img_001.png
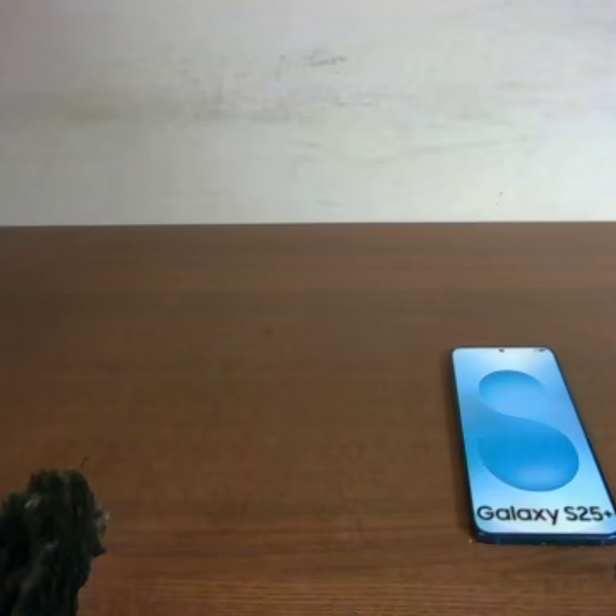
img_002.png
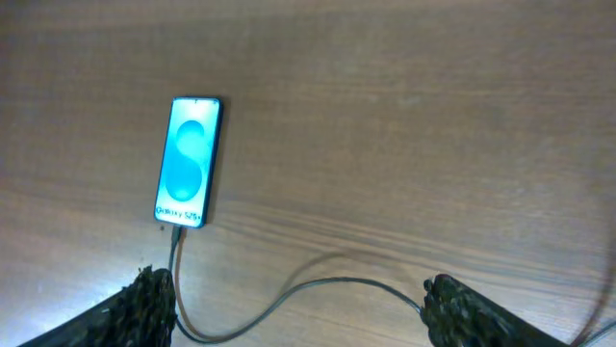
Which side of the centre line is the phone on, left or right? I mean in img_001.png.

Right

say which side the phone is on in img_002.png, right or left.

Left

